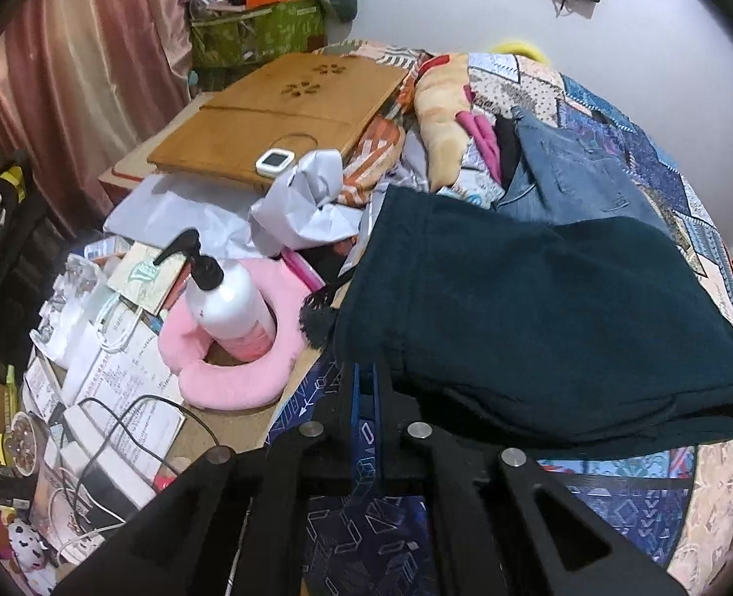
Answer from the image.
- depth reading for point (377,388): 0.10 m
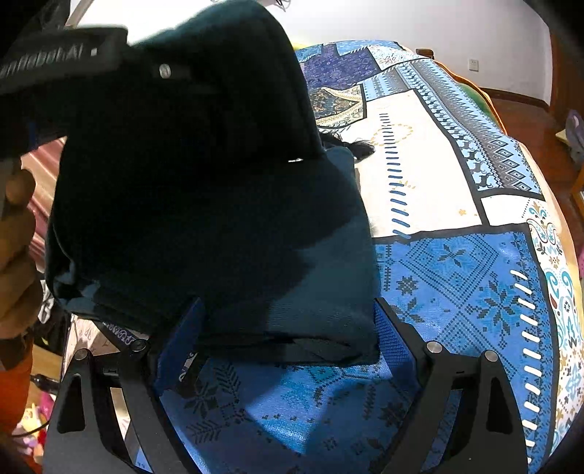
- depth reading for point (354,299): 0.10 m
